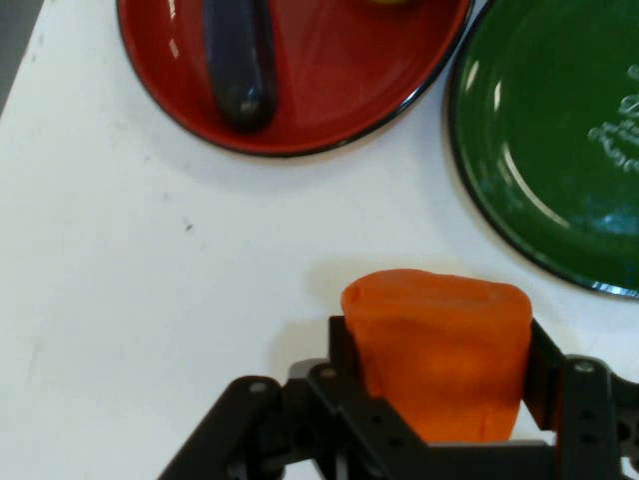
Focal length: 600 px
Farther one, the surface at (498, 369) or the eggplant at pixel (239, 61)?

the eggplant at pixel (239, 61)

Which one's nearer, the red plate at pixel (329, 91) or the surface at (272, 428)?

the surface at (272, 428)

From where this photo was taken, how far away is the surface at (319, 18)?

42.6 cm

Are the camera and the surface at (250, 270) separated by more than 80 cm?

no

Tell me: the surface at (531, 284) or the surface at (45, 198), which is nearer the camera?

the surface at (531, 284)

